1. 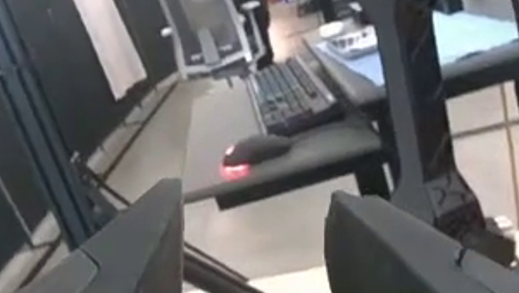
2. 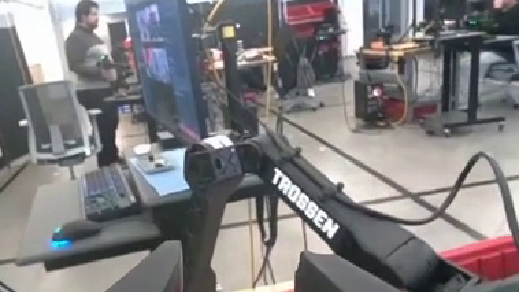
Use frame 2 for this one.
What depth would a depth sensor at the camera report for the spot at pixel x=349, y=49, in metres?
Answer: approx. 6.08 m
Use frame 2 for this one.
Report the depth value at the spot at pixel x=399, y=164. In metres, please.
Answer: approx. 4.15 m
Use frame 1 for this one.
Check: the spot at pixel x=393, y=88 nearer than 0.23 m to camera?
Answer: no
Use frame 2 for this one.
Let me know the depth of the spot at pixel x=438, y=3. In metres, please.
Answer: approx. 4.96 m
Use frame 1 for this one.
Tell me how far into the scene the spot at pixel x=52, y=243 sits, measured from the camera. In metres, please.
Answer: approx. 3.09 m
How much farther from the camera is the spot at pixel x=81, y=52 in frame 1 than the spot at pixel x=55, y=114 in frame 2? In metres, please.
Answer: 0.79 m
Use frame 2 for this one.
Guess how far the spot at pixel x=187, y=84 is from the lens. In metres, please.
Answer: approx. 0.97 m
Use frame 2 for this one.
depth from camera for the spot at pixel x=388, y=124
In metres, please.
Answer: approx. 5.42 m
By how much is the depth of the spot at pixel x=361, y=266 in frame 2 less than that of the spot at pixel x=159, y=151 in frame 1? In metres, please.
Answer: 3.49 m
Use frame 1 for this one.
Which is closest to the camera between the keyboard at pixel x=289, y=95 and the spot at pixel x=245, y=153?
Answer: the spot at pixel x=245, y=153
